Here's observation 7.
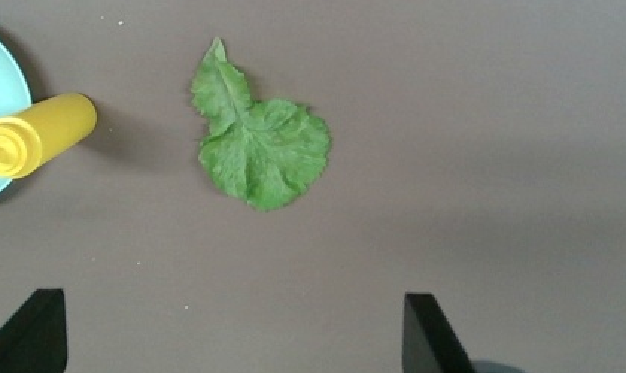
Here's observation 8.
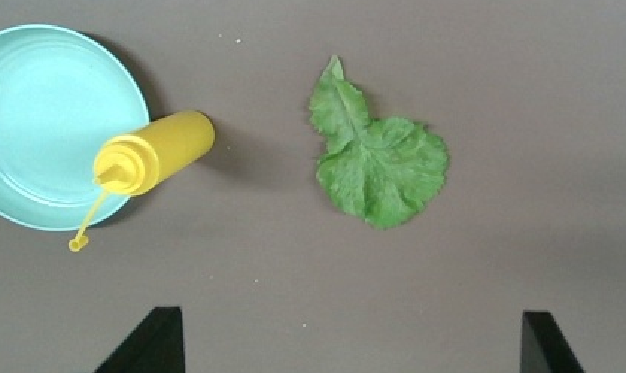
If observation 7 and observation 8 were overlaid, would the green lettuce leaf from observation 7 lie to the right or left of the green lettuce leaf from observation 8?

left

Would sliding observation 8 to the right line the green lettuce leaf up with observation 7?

no

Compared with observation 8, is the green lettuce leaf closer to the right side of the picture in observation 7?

no

